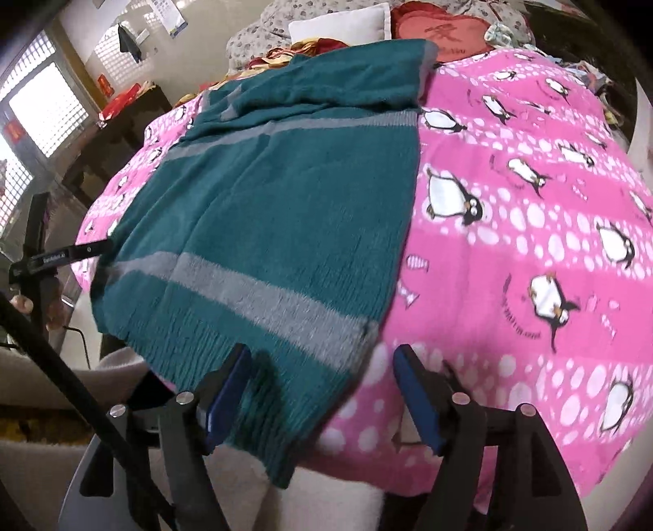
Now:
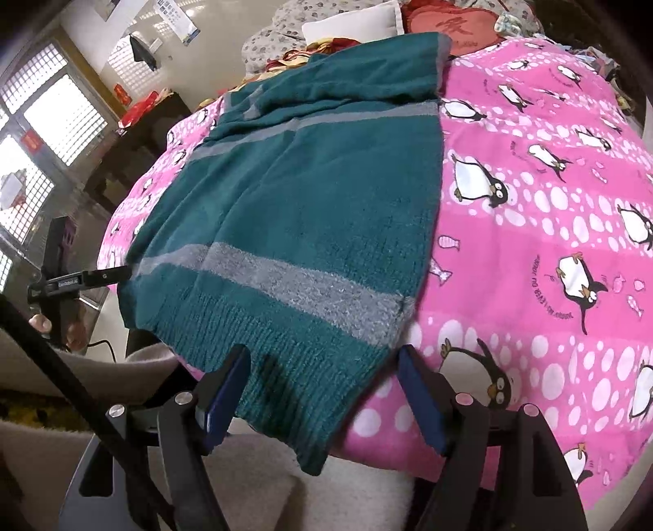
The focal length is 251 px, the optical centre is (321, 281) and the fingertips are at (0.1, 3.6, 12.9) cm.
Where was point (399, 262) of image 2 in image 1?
[365, 285]
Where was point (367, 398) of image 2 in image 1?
[330, 420]
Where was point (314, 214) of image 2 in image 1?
[283, 228]
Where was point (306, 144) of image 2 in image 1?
[281, 150]
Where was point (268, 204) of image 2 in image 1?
[239, 214]
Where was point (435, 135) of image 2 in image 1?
[412, 147]
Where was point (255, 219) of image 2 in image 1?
[225, 230]
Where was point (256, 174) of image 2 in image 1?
[229, 180]
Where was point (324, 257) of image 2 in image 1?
[290, 275]
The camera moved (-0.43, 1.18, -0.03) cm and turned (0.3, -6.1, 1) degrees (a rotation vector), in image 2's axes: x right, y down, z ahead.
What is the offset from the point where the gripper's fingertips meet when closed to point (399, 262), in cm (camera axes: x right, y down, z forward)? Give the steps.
In image 1: (365, 285)
Lens distortion: small
Without the rotation = (365, 285) rotated by (-0.3, 6.1, -1) degrees = (393, 285)
Parallax in y = 285 - 262 = 23 px
Pixels from centre = 285 - 281 = 4 px
Depth = (focal length * move down - pixels from centre * move ahead) / parallax = (251 * 1.18 - 4 * (-0.03)) / 23 = (296.18 - (-0.12)) / 23 = 296.3 / 23 = 12.9 cm
Right of the camera = (x - centre x) * depth / focal length = (399 - 321) * 12.9 / 251 = 4.0 cm
Down from the camera = (y - centre y) * depth / focal length = (262 - 281) * 12.9 / 251 = -1.0 cm
Offset = (right, down, depth) - fingertips = (4.0, -1.0, 12.9) - (0.1, 3.6, 12.9) = (3.9, -4.6, 0.0) cm
Would closing now pinch that exact spot? no
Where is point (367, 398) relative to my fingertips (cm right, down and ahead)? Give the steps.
In image 1: (330, 420)
Lens distortion: too large to triangulate
Estimated depth ~ 10.9 cm
Right of the camera ~ 2.2 cm
Down from the camera ~ 5.6 cm
Offset = (right, down, depth) - fingertips = (2.2, 5.6, 10.9) - (0.1, 3.6, 12.9) = (2.1, 2.0, -2.0) cm
Would closing now pinch that exact spot? maybe
